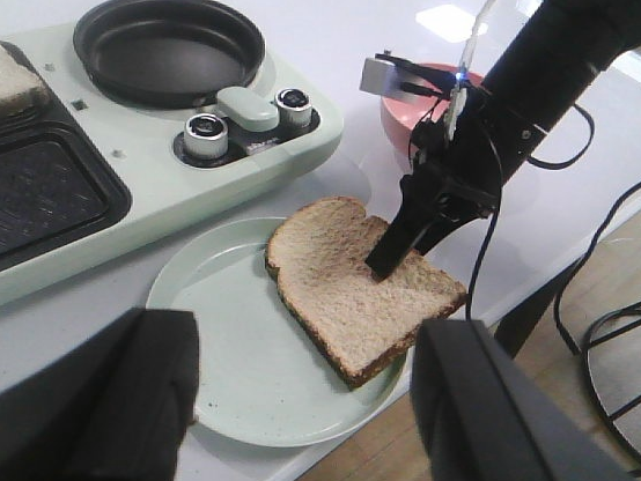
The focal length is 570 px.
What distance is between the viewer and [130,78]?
0.493m

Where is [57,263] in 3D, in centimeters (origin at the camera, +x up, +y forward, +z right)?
(-1.5, 37.2, -17.2)

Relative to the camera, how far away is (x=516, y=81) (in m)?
0.353

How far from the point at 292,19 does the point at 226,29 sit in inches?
7.48

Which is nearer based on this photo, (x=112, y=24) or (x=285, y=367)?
(x=285, y=367)

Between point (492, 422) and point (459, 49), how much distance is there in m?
0.724

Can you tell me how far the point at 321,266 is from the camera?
435mm

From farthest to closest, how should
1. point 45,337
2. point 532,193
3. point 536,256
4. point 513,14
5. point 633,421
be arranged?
point 633,421 → point 513,14 → point 532,193 → point 536,256 → point 45,337

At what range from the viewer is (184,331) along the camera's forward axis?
10.5cm

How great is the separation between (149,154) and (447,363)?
37.9 centimetres

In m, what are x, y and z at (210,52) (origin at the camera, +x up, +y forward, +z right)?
(0.181, 0.542, -0.107)

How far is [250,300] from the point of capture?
0.431m

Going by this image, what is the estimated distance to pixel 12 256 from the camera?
358 mm

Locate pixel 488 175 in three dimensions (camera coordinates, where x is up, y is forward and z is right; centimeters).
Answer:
(4.3, 37.4, 11.1)

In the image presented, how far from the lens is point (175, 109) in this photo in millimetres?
471

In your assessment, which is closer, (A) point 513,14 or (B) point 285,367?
(B) point 285,367

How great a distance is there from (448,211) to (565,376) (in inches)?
44.74

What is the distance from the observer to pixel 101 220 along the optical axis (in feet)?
1.269

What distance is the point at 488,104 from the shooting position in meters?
0.363

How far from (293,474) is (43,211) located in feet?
0.788

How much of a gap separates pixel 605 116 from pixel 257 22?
43.7cm

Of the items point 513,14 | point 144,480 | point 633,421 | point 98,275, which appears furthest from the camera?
point 633,421

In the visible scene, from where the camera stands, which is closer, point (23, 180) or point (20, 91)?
point (23, 180)
